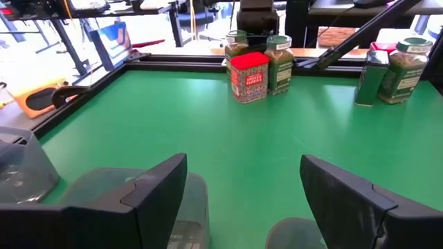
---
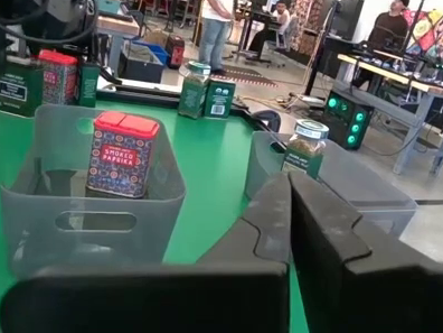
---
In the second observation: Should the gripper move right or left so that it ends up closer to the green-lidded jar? Right.
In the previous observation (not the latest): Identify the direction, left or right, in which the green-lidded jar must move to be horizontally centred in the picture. Left.
